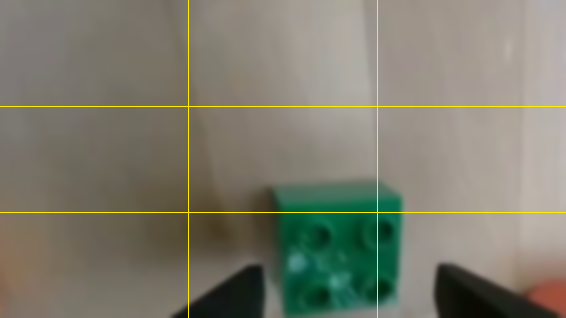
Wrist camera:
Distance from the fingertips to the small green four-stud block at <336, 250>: 1.2 cm.
